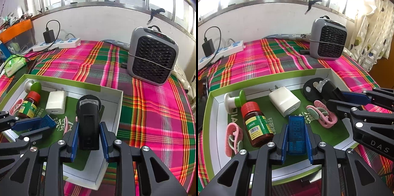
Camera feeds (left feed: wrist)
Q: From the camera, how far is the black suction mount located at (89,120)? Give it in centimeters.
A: Around 11.0 cm.
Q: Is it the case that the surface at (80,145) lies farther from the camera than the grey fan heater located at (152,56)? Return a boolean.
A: False
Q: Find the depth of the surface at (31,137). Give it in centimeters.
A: The surface at (31,137) sits about 9.0 cm away.
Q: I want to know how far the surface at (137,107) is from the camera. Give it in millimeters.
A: Roughly 171 mm from the viewpoint.
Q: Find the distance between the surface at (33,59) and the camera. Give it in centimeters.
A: 30.7 cm or so.
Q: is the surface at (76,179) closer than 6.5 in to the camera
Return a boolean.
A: True
